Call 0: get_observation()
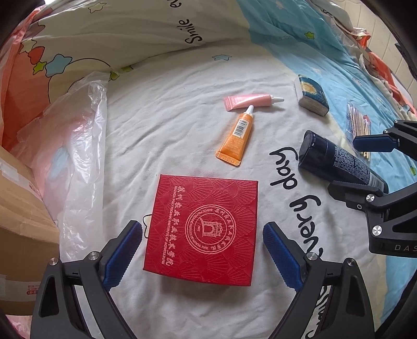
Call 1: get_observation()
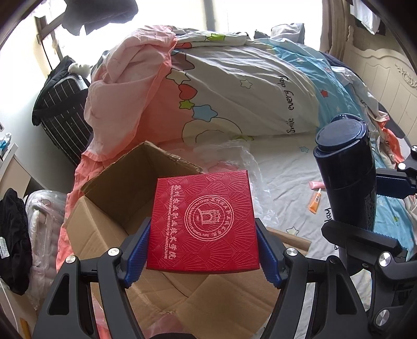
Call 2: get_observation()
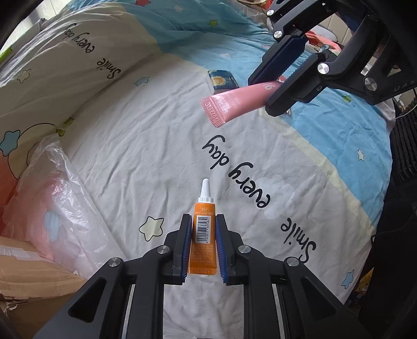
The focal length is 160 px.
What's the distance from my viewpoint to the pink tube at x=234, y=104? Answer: 0.088m
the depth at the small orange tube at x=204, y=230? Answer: 0.110m
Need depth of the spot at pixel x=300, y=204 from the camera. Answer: 0.180m
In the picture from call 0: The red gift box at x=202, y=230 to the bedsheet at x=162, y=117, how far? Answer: 0.141m
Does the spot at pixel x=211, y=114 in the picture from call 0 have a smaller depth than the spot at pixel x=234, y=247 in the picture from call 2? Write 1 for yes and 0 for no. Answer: 0
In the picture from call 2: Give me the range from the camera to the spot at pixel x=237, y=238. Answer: 0.093m
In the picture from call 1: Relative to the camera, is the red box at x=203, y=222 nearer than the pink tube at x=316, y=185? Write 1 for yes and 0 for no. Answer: 1
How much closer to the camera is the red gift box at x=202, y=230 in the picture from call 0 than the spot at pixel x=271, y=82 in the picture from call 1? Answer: 0.272m
